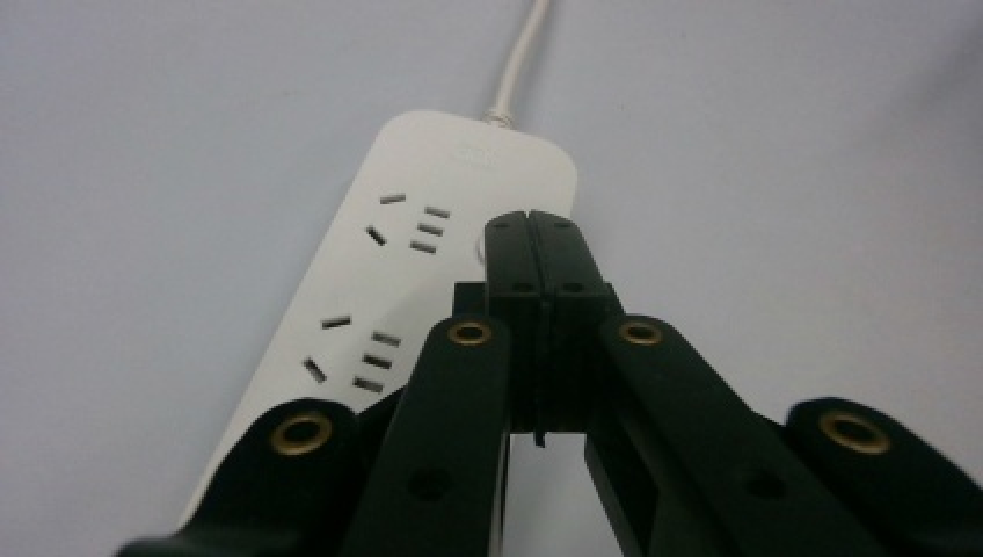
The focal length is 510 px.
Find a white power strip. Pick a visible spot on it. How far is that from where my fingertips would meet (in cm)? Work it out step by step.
Where the fingertips would meet: at (513, 256), depth ~ 10.8 cm
White power strip: at (455, 170), depth ~ 16.5 cm
Forward = object depth - fingertip depth = 16.5 - 10.8 = 5.7 cm
Right of the fingertips ~ -1.7 cm
Down from the fingertips ~ -3.1 cm
Straight-line distance = sqrt(forward**2 + right**2 + down**2) = sqrt(5.7**2 + (-1.7)**2 + (-3.1)**2) = 6.7 cm
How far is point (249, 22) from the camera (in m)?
0.240
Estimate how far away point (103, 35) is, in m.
0.230
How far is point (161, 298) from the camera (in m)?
0.170
